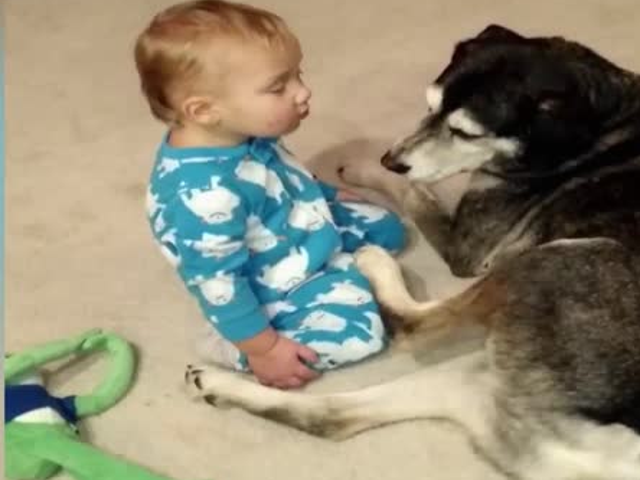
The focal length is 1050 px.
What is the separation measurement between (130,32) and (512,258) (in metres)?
0.55

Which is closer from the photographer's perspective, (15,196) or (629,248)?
(629,248)

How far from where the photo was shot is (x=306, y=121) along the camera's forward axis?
1.23m

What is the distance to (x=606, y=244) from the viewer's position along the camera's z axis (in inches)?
41.7

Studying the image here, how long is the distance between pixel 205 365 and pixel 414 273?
0.25 meters

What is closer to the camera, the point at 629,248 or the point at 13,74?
the point at 629,248

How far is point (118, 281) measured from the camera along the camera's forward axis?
1.23m

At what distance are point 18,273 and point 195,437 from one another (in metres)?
0.30

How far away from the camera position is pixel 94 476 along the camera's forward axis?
108cm

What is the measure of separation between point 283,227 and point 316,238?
4 centimetres

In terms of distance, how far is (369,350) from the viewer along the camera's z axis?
1102mm

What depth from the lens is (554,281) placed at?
3.44ft

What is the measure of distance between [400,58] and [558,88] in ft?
0.74

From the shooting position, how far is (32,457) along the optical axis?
44.0 inches

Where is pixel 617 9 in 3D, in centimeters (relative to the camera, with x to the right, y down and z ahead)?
(33, -26, 117)

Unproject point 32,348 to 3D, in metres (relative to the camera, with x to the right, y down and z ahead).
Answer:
(-0.32, 0.12, 1.20)

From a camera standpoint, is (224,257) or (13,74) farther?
(13,74)

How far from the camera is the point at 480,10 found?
124 cm

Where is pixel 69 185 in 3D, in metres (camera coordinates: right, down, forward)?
(-0.31, -0.07, 1.30)

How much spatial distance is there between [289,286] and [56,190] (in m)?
0.35

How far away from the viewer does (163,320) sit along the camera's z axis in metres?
1.20
